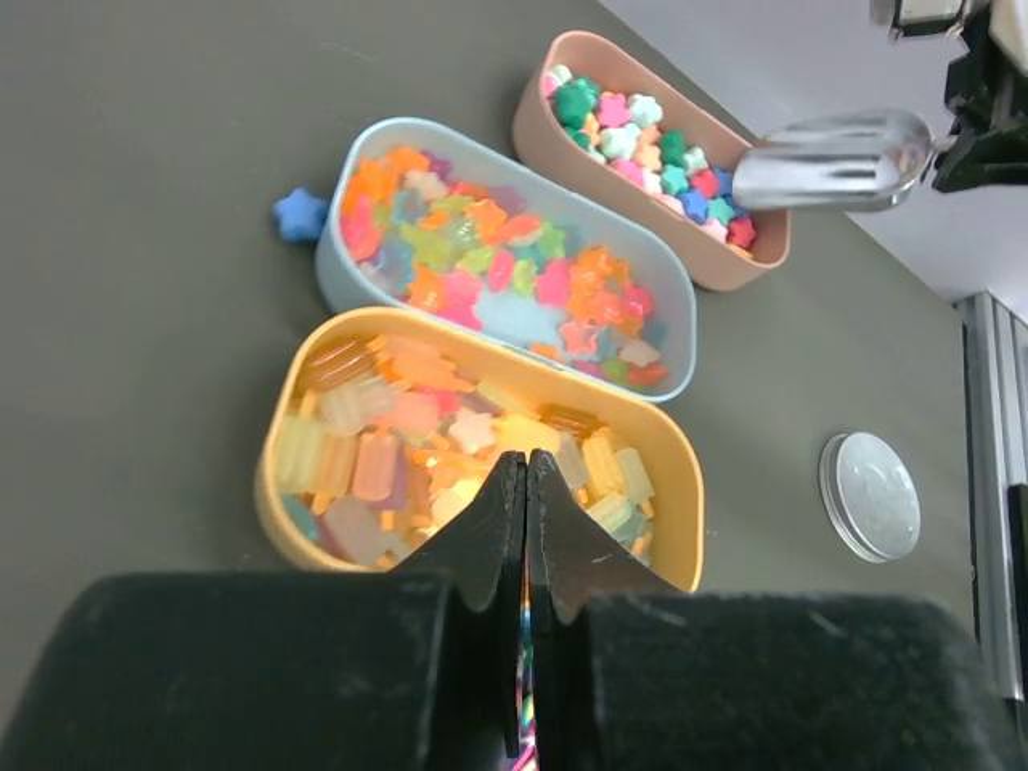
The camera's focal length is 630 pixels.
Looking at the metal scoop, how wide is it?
Roughly 0.055 meters.
